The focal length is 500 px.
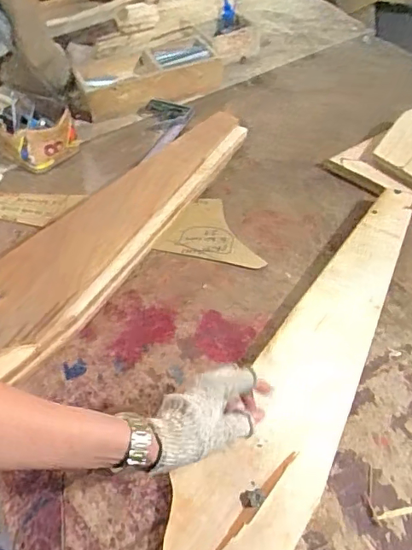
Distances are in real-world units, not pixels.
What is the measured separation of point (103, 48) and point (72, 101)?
17.5 centimetres

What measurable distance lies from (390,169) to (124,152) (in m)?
0.479

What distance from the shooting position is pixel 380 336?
2.187 feet

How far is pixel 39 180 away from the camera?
0.960 metres

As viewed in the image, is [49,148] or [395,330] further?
[49,148]

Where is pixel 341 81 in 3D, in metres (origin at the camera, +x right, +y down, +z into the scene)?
(0.276, -0.392, 1.044)

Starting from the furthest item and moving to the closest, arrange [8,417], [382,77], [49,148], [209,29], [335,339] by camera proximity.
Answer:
[209,29]
[382,77]
[49,148]
[335,339]
[8,417]

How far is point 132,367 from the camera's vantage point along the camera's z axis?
0.663m

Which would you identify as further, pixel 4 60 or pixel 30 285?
pixel 4 60

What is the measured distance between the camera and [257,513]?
0.515 metres

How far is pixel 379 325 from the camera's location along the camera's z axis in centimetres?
67.6

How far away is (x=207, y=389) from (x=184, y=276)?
0.917 ft

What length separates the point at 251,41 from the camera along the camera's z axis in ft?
3.665

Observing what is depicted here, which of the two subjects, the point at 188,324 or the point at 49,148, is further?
the point at 49,148

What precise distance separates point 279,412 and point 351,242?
294 mm

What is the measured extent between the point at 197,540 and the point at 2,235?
584mm

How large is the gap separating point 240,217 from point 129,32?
627mm

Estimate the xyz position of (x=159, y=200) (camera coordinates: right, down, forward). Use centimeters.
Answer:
(-7.2, -11.7, 79.9)

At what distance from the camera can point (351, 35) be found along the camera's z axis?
1.170 metres

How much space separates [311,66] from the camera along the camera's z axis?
3.604ft

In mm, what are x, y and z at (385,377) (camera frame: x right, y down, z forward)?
(226, 130, 630)

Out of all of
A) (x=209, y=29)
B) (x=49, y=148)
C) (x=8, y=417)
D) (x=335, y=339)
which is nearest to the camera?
(x=8, y=417)

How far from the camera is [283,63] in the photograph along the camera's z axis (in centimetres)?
112.9
